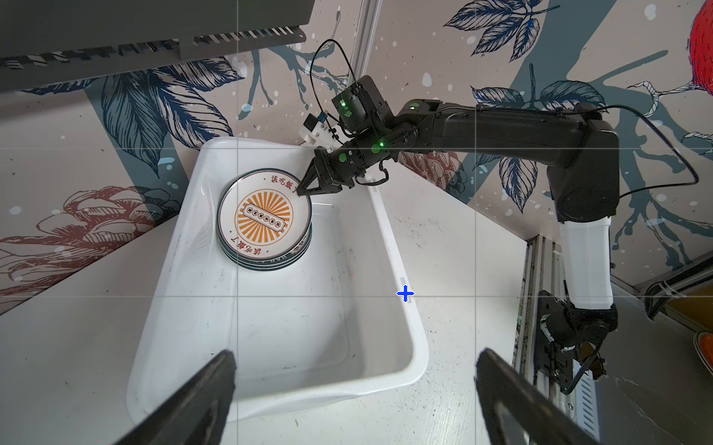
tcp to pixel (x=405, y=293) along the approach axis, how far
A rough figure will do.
21 centimeters
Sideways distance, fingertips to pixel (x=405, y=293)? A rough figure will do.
right by 8 centimeters
